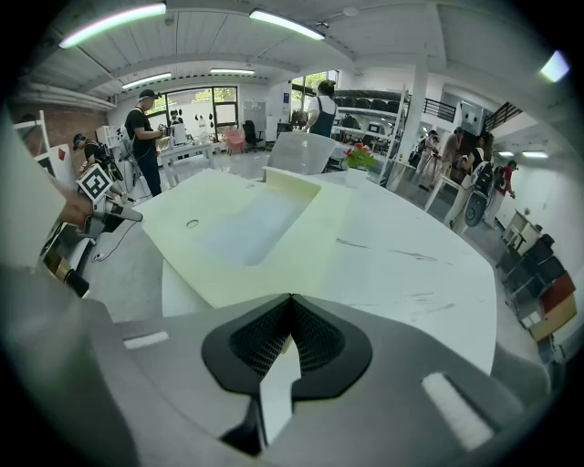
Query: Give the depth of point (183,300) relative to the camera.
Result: 14 centimeters
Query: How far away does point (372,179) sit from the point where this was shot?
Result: 259 centimeters
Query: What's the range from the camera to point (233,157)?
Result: 414 centimeters
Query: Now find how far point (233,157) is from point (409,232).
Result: 507 centimeters
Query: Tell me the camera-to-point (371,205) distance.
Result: 37 centimeters
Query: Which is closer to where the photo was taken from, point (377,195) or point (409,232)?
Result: point (409,232)
